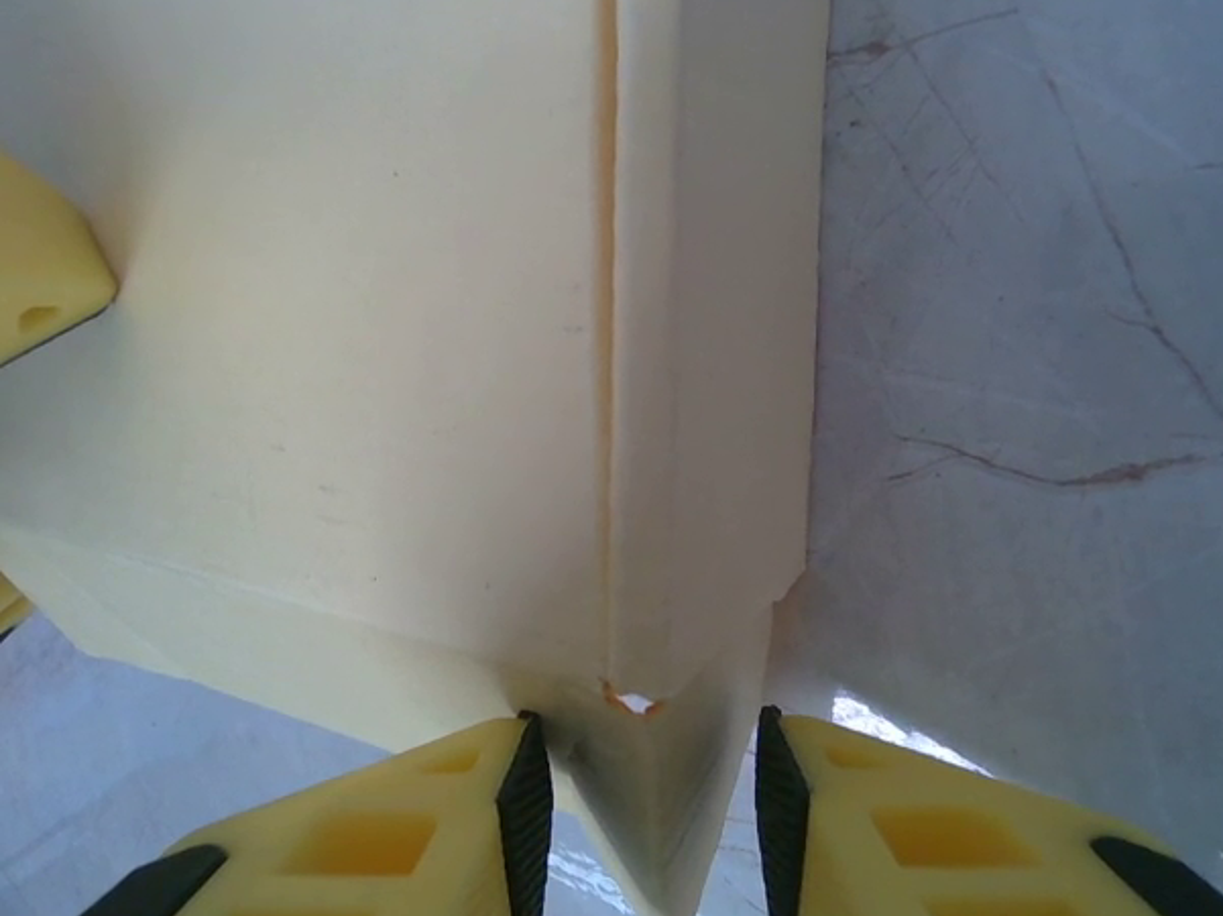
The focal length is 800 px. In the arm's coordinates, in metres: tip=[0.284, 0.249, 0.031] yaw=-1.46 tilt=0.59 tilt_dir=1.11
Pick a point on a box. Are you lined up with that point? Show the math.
Box: pixel (369, 332)
Where the gripper would land: (654, 758)
Gap right in the picture ≈ -0.026 m
Gap up in the picture ≈ 0.049 m
Picture right, in the arm's axes = (cos(yaw), sin(yaw)) = (cos(-1.46), sin(-1.46)) = (0.111, -0.994)
Picture up, in the arm's axes = (-sin(yaw), cos(yaw)) = (0.994, 0.111)
Move = gap right × picture right + gap up × picture up = -0.026 × (0.111, -0.994) + 0.049 × (0.994, 0.111) = (0.046, 0.031) m
New position = tip + move = (0.284, 0.249) + (0.046, 0.031) = (0.330, 0.280) m
Distance to move = √(0.046² + 0.031²) = 0.055 m
Lined up (within 0.02 m)? 0.055 ≥ 0.02, so no
